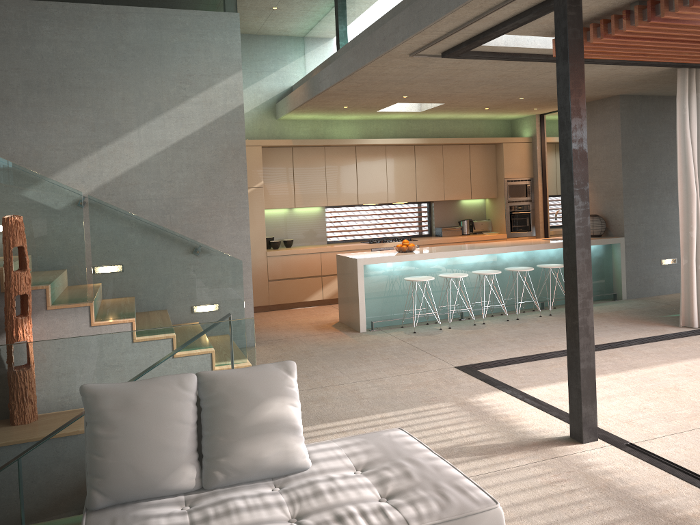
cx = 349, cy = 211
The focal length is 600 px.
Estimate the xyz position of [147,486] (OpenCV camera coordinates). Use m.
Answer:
(-0.84, 1.15, 2.52)

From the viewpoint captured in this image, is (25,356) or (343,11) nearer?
(25,356)

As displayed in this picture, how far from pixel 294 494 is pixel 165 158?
4.75 metres

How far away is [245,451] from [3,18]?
5.42m

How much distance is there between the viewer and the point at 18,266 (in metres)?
4.92

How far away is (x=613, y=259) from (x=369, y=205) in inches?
154

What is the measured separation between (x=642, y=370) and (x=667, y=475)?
2.17 meters

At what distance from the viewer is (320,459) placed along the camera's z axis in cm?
288

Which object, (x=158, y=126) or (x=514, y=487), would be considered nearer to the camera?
(x=514, y=487)

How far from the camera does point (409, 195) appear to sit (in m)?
10.1

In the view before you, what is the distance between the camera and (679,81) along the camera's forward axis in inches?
268

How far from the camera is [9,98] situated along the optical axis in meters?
6.06

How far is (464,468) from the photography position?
141 inches

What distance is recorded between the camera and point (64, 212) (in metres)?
5.03

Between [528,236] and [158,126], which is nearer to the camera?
[158,126]

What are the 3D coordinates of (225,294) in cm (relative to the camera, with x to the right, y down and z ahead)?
(-113, 75, 548)

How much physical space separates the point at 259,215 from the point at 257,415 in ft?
21.0

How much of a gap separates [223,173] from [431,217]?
16.2ft

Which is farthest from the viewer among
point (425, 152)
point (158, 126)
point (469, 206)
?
point (469, 206)

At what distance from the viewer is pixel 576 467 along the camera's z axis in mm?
3536

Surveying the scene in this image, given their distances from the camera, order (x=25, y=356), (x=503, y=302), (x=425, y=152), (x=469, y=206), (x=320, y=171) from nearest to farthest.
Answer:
1. (x=25, y=356)
2. (x=503, y=302)
3. (x=320, y=171)
4. (x=425, y=152)
5. (x=469, y=206)

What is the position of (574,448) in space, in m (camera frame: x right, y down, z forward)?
(1.41, 1.49, 3.80)

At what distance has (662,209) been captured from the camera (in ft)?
29.4
